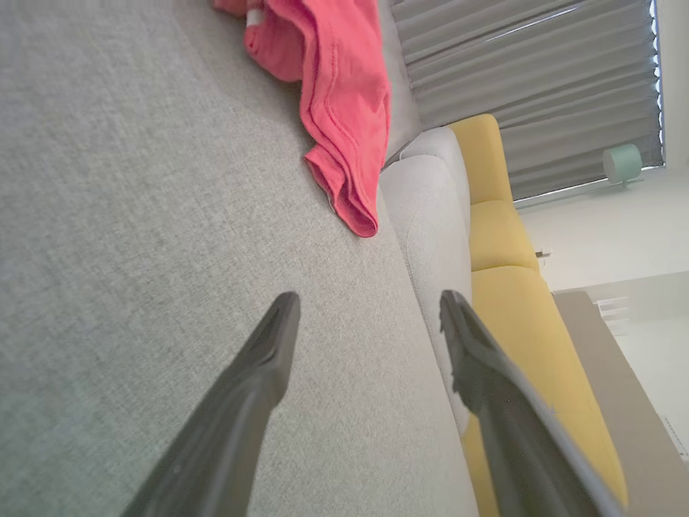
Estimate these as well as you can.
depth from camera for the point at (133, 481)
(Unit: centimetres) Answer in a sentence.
In this image, the depth of the point at (133, 481) is roughly 11.3 cm.
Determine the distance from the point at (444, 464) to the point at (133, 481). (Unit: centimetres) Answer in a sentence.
From the point at (444, 464) to the point at (133, 481) it is 35.8 cm.
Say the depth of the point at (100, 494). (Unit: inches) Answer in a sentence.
The point at (100, 494) has a depth from the camera of 4.1 in.
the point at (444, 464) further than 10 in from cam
yes
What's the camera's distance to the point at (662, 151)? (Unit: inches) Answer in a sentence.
The distance from the camera to the point at (662, 151) is 117.3 in.
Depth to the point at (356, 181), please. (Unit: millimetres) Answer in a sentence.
The point at (356, 181) sits 256 mm from the camera.
